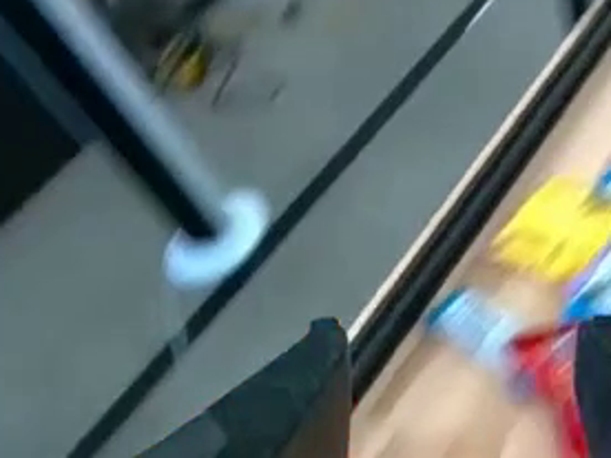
**Estimate how far from the lens the surface at [47, 264] is.**
roughly 228 cm

**the depth at the surface at [432, 127]?**
roughly 192 cm

**Tell me: the surface at [107, 399] or the surface at [54, 111], which is nearer the camera?**
the surface at [107, 399]

**Tell me the distance between the surface at [603, 200] and the surface at [454, 226].**
roughly 10 cm

**Estimate the camera's range to the surface at [510, 206].**
roughly 49 cm

**Let me know the depth of the surface at [454, 226].**
roughly 49 cm

**Guess how far the surface at [603, 200] is from the lens.**
roughly 45 cm

